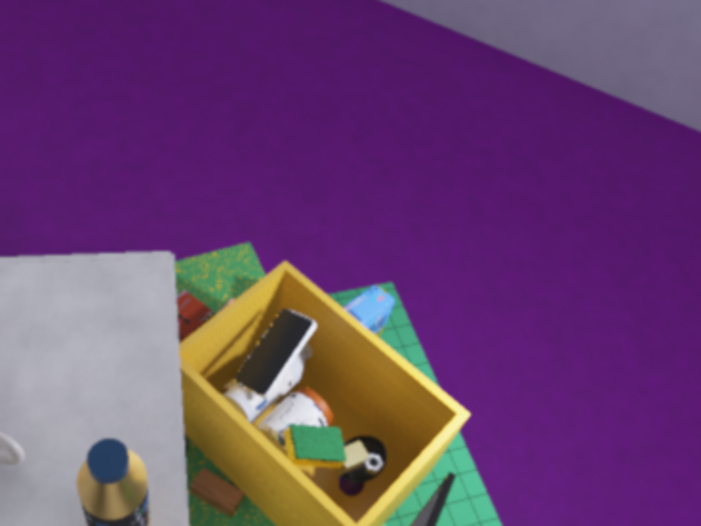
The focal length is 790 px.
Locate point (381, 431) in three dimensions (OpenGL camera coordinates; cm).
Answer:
(5.3, -29.4, -137.5)

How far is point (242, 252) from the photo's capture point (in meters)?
1.563

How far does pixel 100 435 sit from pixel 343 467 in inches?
22.65

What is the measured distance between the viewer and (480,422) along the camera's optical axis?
7.567ft

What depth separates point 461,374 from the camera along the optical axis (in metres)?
2.391

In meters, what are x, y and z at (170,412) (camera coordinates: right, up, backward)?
(-0.169, -0.141, -0.724)

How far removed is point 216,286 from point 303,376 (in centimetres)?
25.1

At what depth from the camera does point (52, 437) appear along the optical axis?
689mm

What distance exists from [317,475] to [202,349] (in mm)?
296

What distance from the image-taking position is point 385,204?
2.745 metres

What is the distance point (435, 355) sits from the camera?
2.414 meters

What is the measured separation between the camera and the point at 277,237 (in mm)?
2577

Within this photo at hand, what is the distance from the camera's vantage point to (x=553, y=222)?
283.3 centimetres

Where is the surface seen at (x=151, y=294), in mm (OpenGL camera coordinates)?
(-206, -33, -797)

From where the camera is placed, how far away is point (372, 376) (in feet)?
4.236
